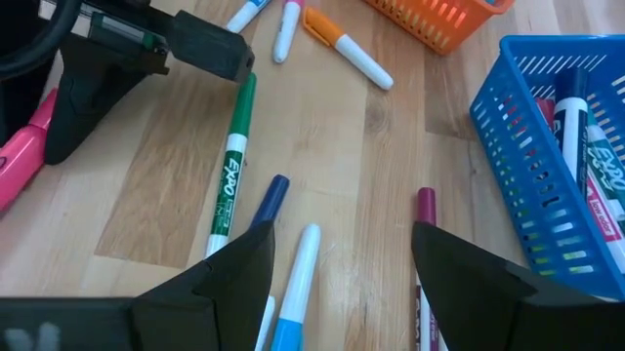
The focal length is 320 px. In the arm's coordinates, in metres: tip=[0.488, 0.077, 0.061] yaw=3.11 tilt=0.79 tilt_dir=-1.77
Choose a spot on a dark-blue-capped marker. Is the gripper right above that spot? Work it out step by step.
Dark-blue-capped marker: at (271, 198)
Spot straight below the gripper: (314, 261)
Gap right in the picture ~ -0.024 m
Gap up in the picture ~ 0.033 m
Picture right, in the arm's axes = (cos(yaw), sin(yaw)) = (cos(3.11), sin(3.11)) = (-1.000, 0.032)
Picture up, in the arm's axes = (-sin(yaw), cos(yaw)) = (-0.032, -1.000)
Move = gap right * picture right + gap up * picture up = -0.024 * (-1.000, 0.032) + 0.033 * (-0.032, -1.000) = (0.023, -0.034) m
New position = tip + move = (0.488, 0.077) + (0.023, -0.034) = (0.511, 0.043) m
Length of the move = sqrt(0.023**2 + (-0.034)**2) = 0.041 m
Lined up (within 0.02 m)? 0.041 >= 0.02, so no
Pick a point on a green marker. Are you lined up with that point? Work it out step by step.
Green marker: at (232, 171)
Spot straight below the gripper: (314, 261)
Gap right in the picture ~ -0.047 m
Gap up in the picture ~ 0.048 m
Picture right, in the arm's axes = (cos(yaw), sin(yaw)) = (cos(3.11), sin(3.11)) = (-1.000, 0.032)
Picture up, in the arm's axes = (-sin(yaw), cos(yaw)) = (-0.032, -1.000)
Move = gap right * picture right + gap up * picture up = -0.047 * (-1.000, 0.032) + 0.048 * (-0.032, -1.000) = (0.045, -0.050) m
New position = tip + move = (0.488, 0.077) + (0.045, -0.050) = (0.533, 0.027) m
Length of the move = sqrt(0.045**2 + (-0.050)**2) = 0.067 m
Lined up (within 0.02 m)? 0.067 >= 0.02, so no
